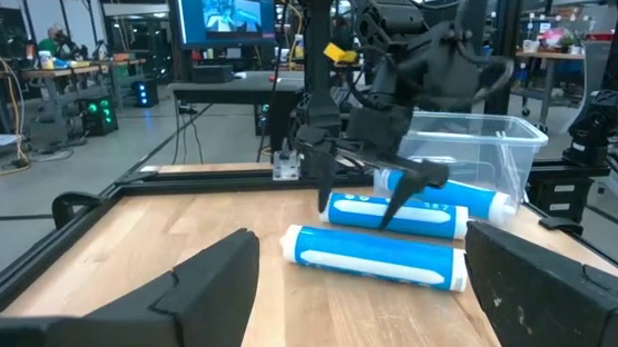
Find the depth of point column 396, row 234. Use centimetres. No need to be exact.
51 cm.

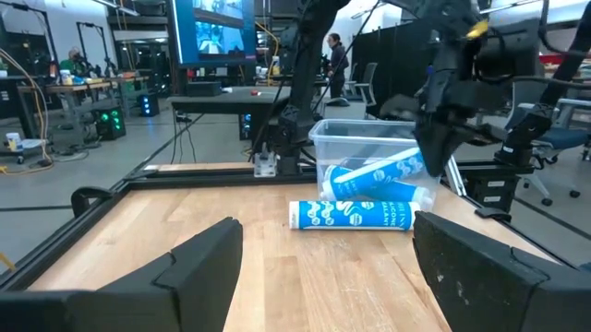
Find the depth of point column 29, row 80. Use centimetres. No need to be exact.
348 cm.

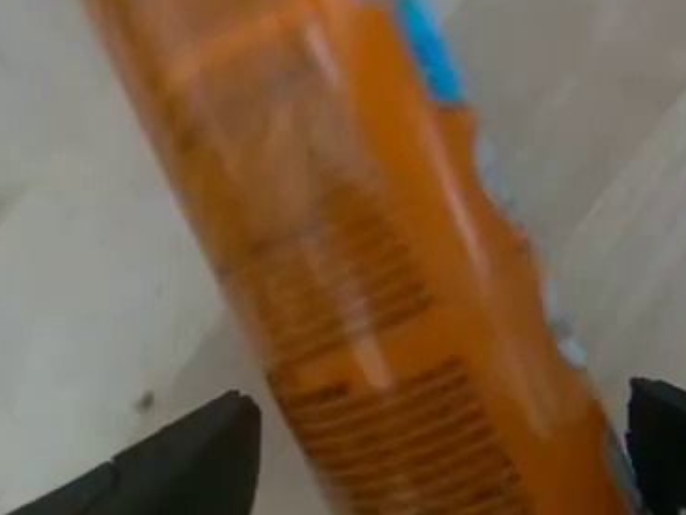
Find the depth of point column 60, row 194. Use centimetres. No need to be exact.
11 cm.

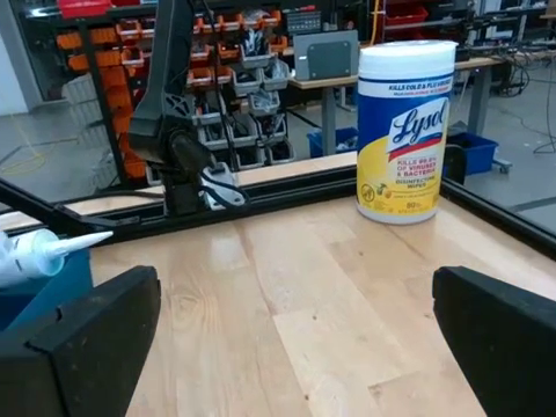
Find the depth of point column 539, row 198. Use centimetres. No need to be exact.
217 cm.

